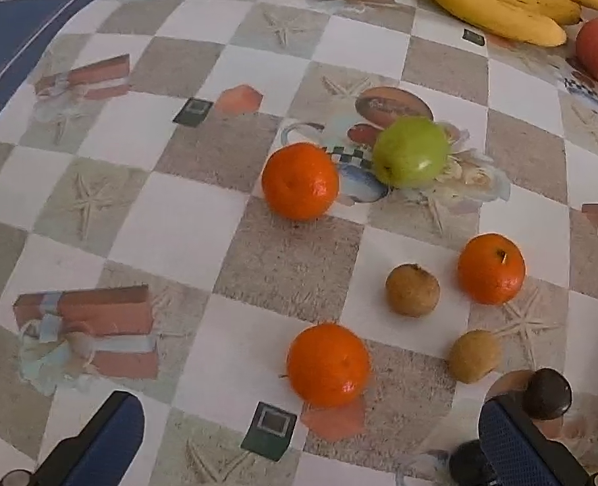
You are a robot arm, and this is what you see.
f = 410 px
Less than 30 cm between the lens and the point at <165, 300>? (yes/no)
Yes.
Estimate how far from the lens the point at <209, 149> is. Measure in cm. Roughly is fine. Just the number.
25
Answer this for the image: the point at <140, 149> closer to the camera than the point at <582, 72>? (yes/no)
Yes.
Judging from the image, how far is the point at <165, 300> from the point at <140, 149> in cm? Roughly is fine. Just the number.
11
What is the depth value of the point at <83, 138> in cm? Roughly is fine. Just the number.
25
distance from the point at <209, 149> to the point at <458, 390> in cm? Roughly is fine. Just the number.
20
